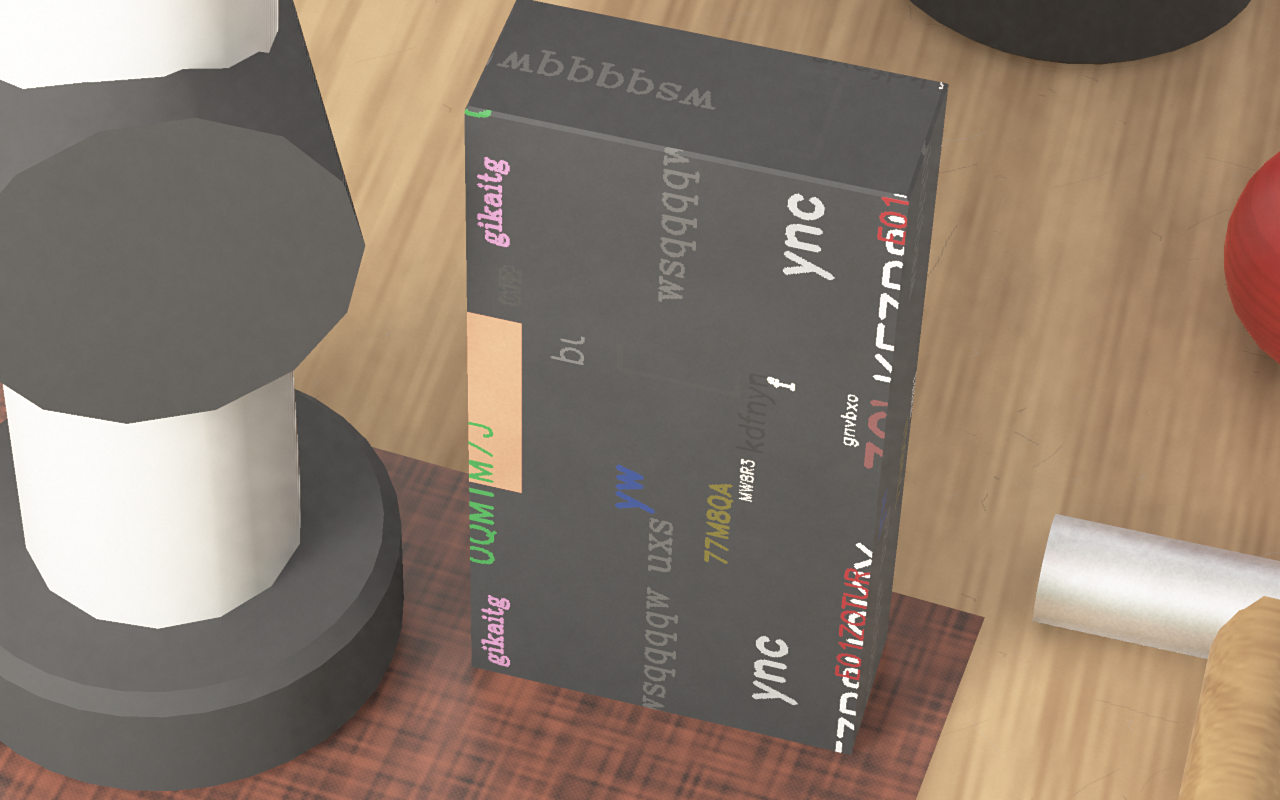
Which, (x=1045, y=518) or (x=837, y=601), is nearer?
(x=837, y=601)

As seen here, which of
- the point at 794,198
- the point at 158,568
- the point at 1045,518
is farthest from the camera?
the point at 1045,518

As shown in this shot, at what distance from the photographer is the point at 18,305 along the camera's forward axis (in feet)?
2.46

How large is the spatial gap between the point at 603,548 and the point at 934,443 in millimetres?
131

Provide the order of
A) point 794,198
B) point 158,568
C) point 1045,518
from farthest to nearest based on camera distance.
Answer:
point 1045,518
point 158,568
point 794,198

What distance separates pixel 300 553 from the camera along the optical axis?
2.852ft

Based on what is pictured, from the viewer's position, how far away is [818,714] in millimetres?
868

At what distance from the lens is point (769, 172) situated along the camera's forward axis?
0.75 meters

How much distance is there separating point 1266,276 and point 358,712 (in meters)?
0.25

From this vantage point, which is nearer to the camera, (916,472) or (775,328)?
(775,328)

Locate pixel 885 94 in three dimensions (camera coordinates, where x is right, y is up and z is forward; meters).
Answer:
(0.050, 0.063, 0.768)

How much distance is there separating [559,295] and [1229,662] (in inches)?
7.51

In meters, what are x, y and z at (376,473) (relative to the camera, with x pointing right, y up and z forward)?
(-0.063, -0.017, 0.888)

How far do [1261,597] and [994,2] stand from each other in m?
0.23

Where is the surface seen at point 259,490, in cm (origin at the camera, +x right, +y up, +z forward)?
(-8.5, -2.0, 83.7)

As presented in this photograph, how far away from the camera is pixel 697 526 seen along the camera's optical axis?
83.4 centimetres

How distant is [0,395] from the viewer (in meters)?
0.95

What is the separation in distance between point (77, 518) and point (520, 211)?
0.13 meters

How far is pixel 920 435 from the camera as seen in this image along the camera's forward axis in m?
0.95

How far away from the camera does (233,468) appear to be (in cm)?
82.6

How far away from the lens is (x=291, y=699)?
85.2cm

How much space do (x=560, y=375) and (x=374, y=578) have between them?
0.09m
